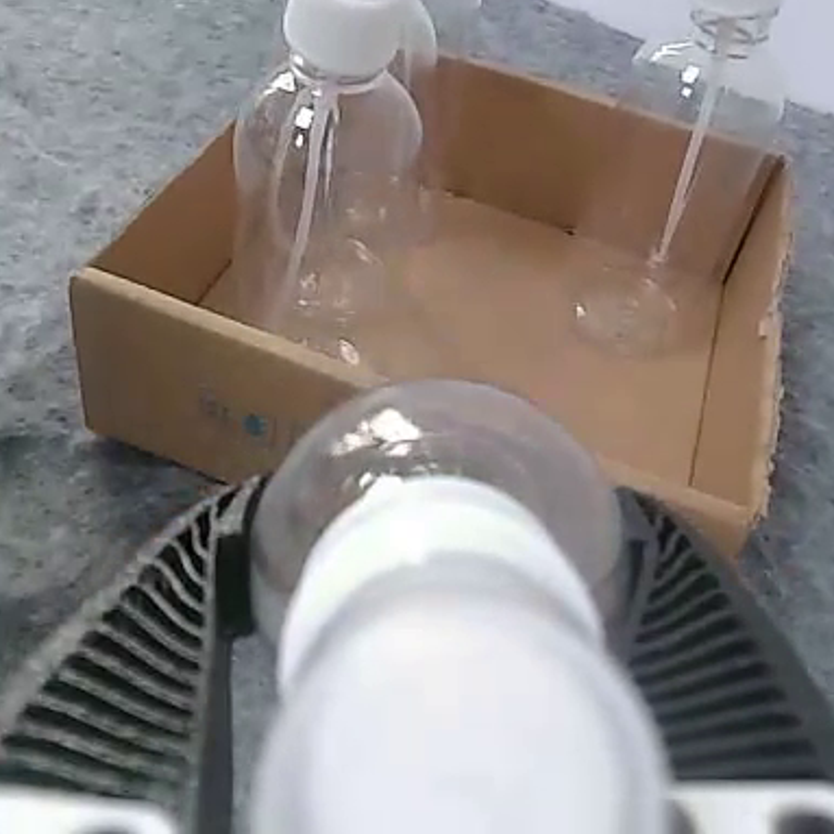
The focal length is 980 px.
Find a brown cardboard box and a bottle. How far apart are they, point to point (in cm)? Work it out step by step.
Brown cardboard box: at (190, 386), depth: about 22.6 cm
Bottle: at (713, 81), depth: about 25.1 cm
Offset in the image plane: about 14.8 cm
Depth offset = 25.1 - 22.6 = 2.5 cm
Straight-line distance = sqrt(offset in the image plane^2 + depth offset^2) = sqrt(14.8^2 + 2.5^2) = 15.0 cm
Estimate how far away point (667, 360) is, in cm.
30.8
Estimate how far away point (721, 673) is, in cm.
9.4
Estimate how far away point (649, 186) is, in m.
0.280
